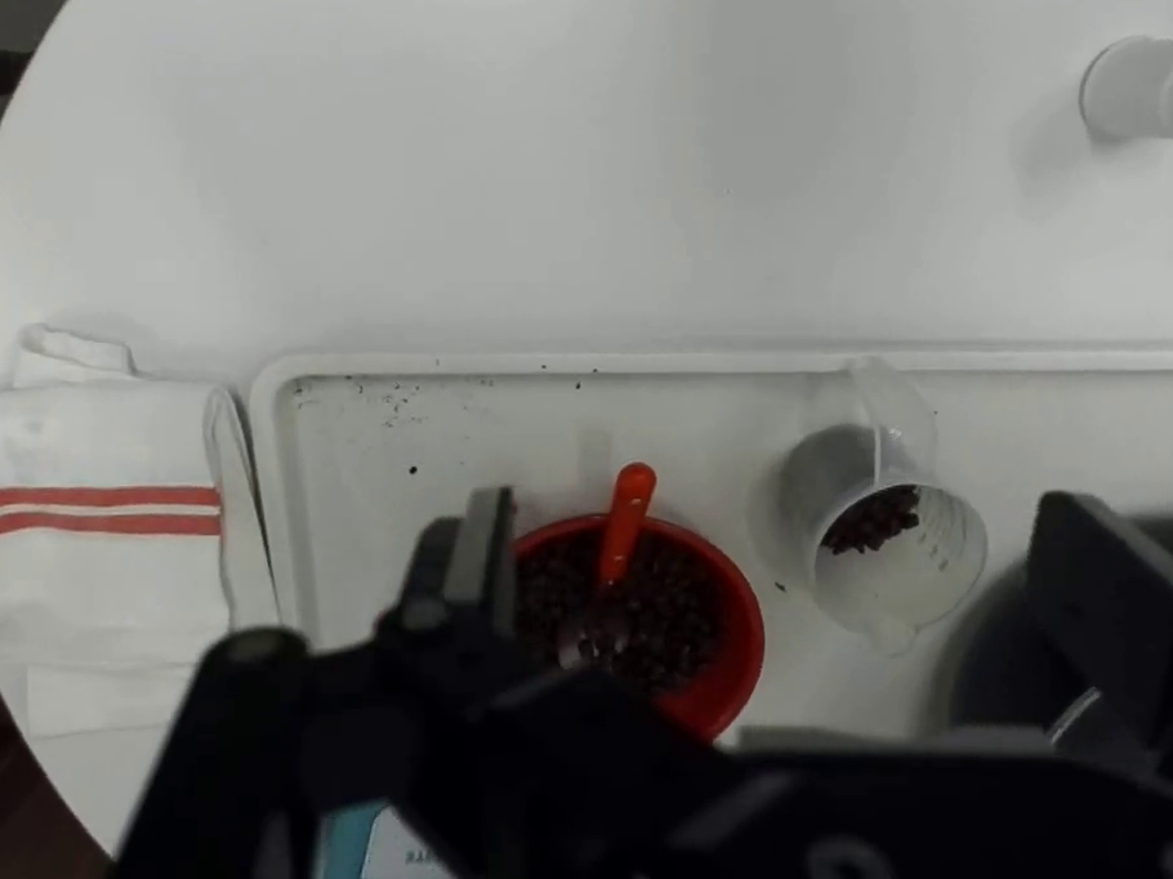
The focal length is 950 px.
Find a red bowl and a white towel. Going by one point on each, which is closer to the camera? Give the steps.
Red bowl: pixel (707, 703), depth ≈ 51.4 cm
White towel: pixel (110, 532), depth ≈ 46.3 cm
Depths: 46.3 < 51.4
Closer: white towel
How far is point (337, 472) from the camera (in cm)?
50.1
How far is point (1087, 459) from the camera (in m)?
0.516
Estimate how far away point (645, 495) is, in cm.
43.5
